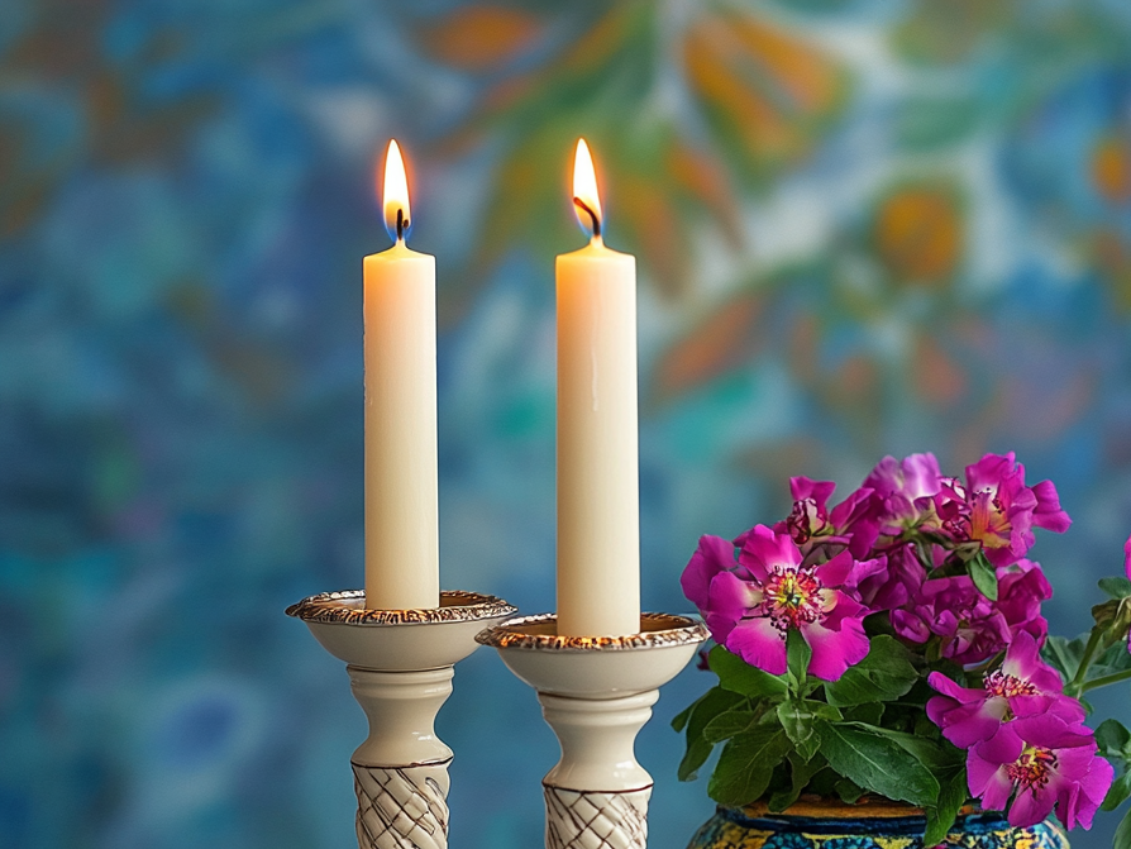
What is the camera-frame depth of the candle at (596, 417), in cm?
115.3
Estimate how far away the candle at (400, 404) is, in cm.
121.8
